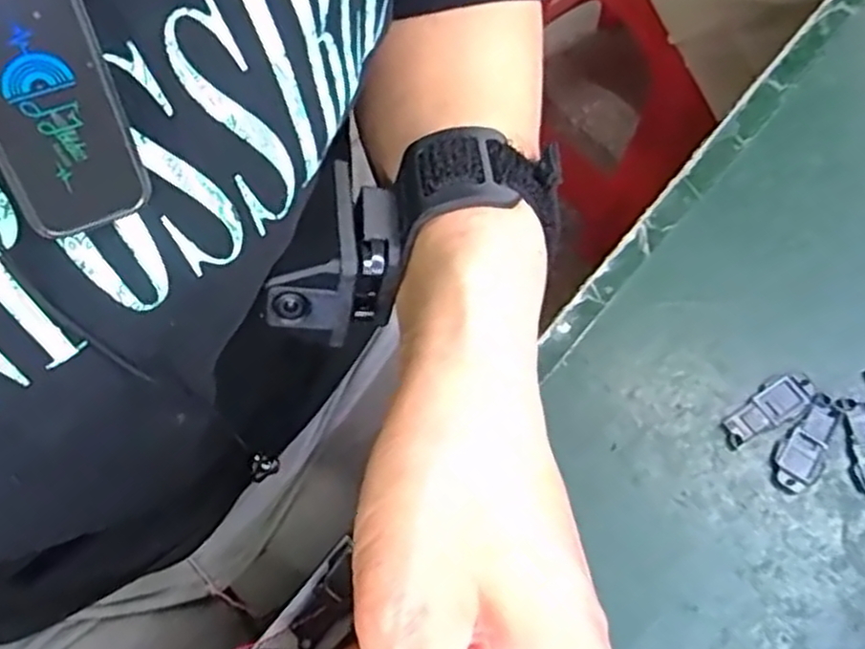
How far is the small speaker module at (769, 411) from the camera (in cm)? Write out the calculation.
Endpoints: (724, 429), (812, 382)
Actual span ≈ 3.8 cm
Span in the image = sqrt((812 - 724)^2 + (429 - 382)^2) = 100 px
Focal length ≈ 760 px
Depth = focal length * actual span / span in the image = 760 * 3.8 / 100 = 28.9 cm
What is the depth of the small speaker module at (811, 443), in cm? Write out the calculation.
Endpoints: (837, 409), (780, 485)
Actual span ≈ 3.6 cm
Span in the image = sqrt((837 - 780)^2 + (485 - 409)^2) = 95 px
Depth = focal length * actual span / span in the image = 760 * 3.6 / 95 = 28.8 cm
